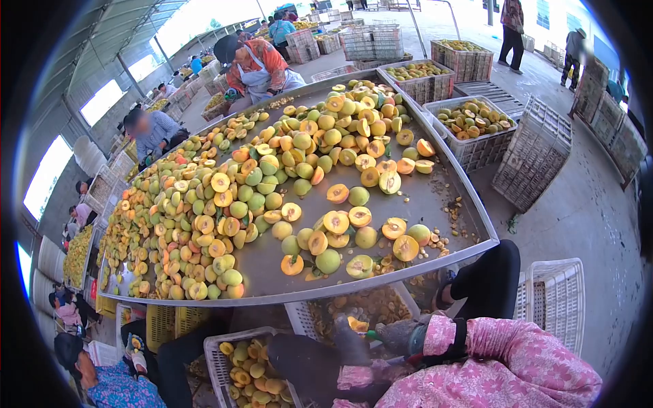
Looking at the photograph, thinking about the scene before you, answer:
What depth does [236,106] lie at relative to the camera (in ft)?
4.033

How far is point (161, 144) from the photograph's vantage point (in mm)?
1191

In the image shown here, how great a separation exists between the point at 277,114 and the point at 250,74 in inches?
19.17

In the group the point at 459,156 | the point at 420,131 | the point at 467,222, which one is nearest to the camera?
the point at 467,222

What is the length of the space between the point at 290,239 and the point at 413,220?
0.345 m

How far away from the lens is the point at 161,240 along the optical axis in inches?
24.46

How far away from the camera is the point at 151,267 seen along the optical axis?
660 mm

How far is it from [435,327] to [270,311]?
81.1cm

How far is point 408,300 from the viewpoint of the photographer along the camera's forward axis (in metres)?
0.533

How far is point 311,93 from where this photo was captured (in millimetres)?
1032

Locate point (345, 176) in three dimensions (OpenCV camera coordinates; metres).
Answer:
(0.030, -0.116, 0.710)

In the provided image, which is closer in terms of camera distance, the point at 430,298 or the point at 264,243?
the point at 264,243

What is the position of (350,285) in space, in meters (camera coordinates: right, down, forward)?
(0.032, 0.165, 0.441)

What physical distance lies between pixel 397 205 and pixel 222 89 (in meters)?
1.946

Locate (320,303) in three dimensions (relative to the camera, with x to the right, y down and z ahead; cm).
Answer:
(-6.0, 36.1, 75.7)

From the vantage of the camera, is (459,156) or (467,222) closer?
(467,222)

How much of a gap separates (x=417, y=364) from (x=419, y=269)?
0.220m

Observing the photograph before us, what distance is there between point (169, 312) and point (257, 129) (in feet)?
3.842

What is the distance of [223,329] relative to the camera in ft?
2.749

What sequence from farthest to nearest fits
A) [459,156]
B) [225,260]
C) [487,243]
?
[459,156] > [225,260] > [487,243]

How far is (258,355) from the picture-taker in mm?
595

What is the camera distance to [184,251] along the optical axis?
588mm
